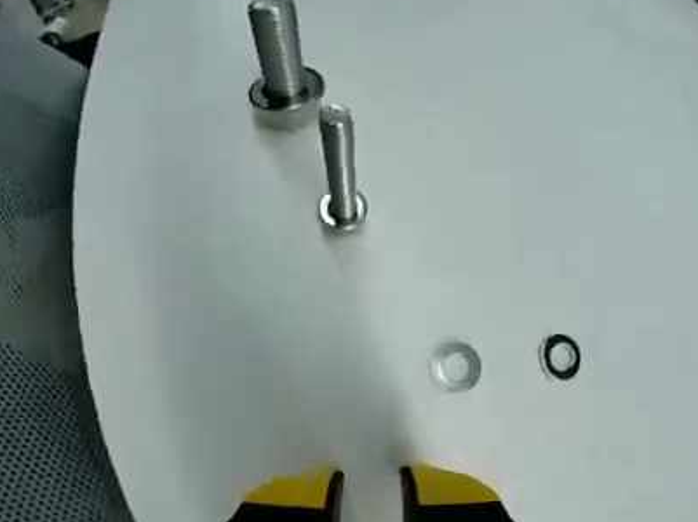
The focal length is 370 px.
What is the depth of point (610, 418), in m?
0.125
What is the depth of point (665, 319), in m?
0.136
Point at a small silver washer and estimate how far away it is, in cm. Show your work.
Position in the image: (455, 362)
Edge pixels: (456, 341), (456, 392)
Size in pixels = 392 - 341 = 51 px
Real size ≈ 1.9 cm
Distance from the camera = focal length * real size / size in pixels = 370 * 1.9 / 51 = 13.8 cm
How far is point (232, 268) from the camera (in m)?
0.148
